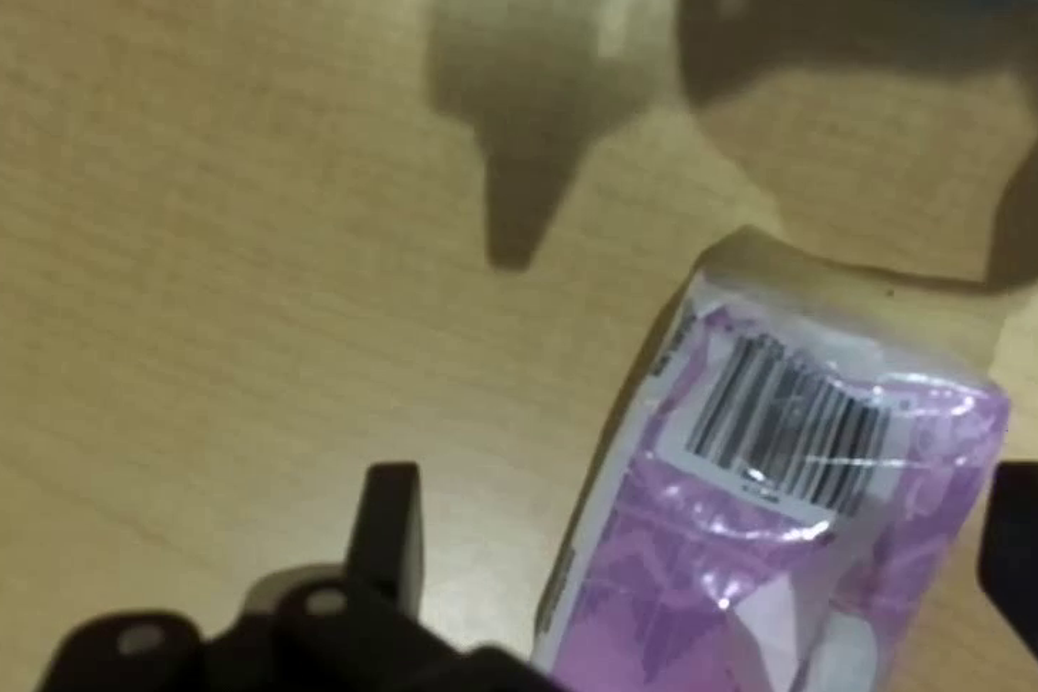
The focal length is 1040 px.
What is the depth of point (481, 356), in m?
0.209
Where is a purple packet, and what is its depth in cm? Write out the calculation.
Location: (788, 481)
Opposite edges: (607, 453), (915, 608)
Apparent size = √((915 − 607)² + (608 − 453)²) = 345 px
Actual size ≈ 6.2 cm
Distance = focal length × actual size ÷ apparent size = 1040 × 6.2 ÷ 345 = 18.7 cm
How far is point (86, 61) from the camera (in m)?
0.199
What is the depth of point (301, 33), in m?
0.193
